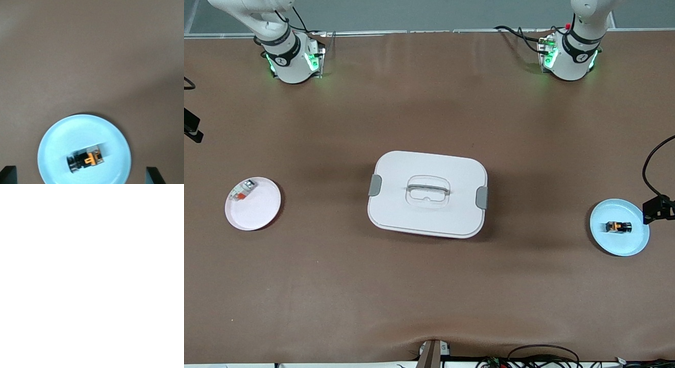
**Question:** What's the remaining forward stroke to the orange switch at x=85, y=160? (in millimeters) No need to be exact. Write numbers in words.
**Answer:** two hundred forty-two millimetres

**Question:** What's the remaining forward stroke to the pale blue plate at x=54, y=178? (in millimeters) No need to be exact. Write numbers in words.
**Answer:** two hundred seventy-four millimetres

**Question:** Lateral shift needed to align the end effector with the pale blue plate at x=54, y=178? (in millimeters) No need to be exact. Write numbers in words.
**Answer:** seventy-four millimetres to the left

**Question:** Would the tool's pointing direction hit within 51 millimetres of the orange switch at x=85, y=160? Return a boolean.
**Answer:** false

